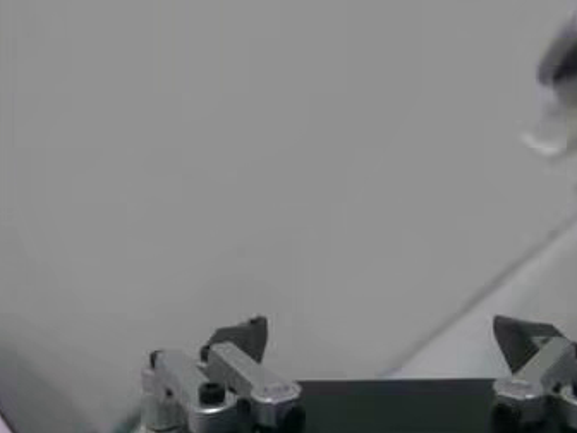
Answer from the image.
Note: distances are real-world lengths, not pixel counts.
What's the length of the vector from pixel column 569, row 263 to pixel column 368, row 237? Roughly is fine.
243 millimetres
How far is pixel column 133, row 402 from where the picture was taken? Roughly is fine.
828 millimetres
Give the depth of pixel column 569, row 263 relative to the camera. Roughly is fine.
604 millimetres
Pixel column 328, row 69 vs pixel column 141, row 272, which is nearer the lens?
pixel column 328, row 69
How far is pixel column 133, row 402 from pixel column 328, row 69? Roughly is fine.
533 millimetres
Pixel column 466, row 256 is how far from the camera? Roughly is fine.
708 millimetres
